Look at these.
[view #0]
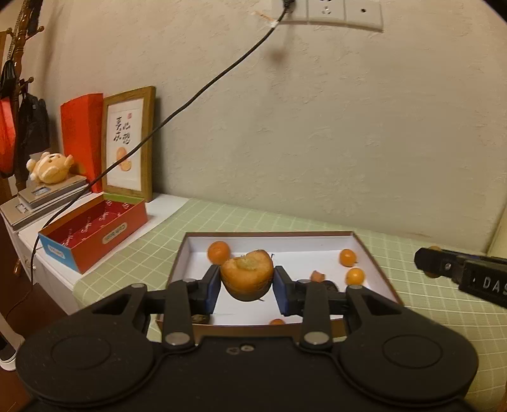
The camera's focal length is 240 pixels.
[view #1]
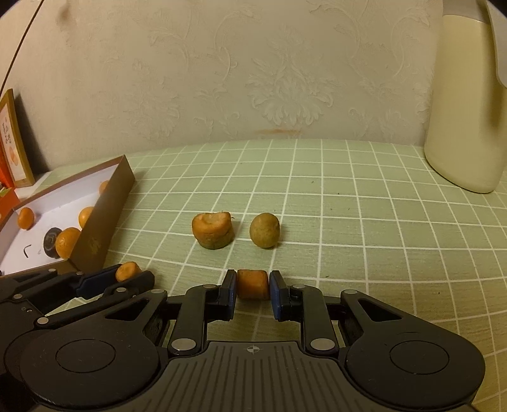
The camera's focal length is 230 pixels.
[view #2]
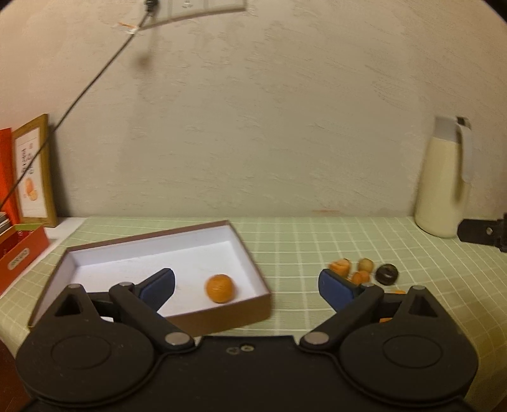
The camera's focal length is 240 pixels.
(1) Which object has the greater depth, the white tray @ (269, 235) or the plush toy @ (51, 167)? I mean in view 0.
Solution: the plush toy
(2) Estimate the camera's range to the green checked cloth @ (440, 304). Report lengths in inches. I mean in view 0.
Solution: 11.7 inches
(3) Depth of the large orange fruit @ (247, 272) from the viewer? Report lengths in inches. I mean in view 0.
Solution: 5.6 inches
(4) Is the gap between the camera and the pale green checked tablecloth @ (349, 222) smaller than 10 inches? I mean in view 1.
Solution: yes
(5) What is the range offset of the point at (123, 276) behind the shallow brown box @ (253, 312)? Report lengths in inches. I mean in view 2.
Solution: 3.6 inches
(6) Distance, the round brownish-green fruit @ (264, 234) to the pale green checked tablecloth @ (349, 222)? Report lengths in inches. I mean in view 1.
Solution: 3.2 inches
